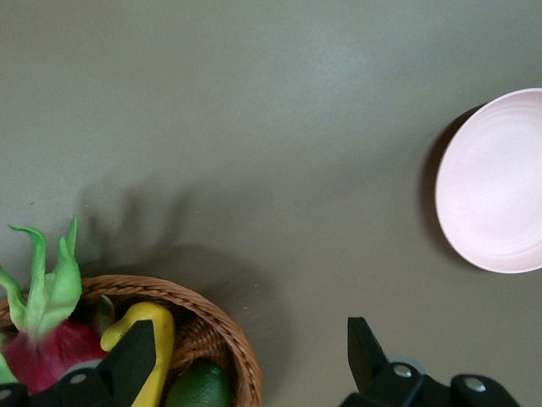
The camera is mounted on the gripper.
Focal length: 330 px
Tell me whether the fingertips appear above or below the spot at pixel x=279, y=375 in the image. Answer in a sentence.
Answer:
In the image, the fingertips are above the spot at pixel x=279, y=375.
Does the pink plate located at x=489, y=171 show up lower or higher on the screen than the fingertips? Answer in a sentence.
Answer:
In the 2D image, the pink plate located at x=489, y=171 appears higher than the fingertips.
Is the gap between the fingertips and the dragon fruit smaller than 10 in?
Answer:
Yes
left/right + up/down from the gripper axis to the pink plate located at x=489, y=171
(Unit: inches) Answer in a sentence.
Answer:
The sideways and vertical offset from the gripper's axis to the pink plate located at x=489, y=171 is 9.9 in right and 2.9 in up.
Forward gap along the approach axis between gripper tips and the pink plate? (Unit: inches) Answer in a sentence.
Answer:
The pink plate lies ahead of the gripper tips, along the gripper axis, by 8.0 in.
